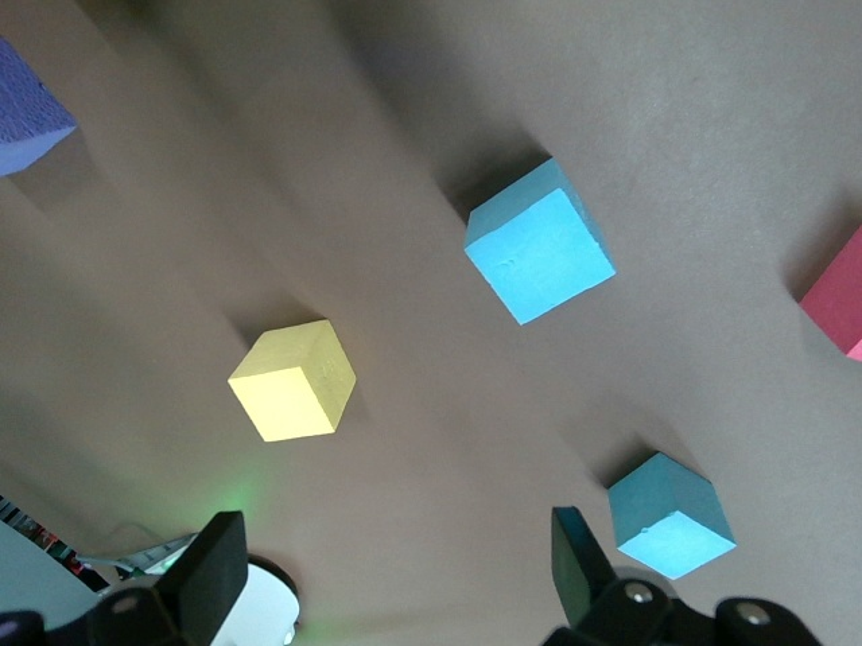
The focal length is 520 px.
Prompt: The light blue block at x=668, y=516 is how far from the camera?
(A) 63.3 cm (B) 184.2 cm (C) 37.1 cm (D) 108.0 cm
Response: (C) 37.1 cm

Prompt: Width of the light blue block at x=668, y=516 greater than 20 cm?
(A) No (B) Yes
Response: (A) No

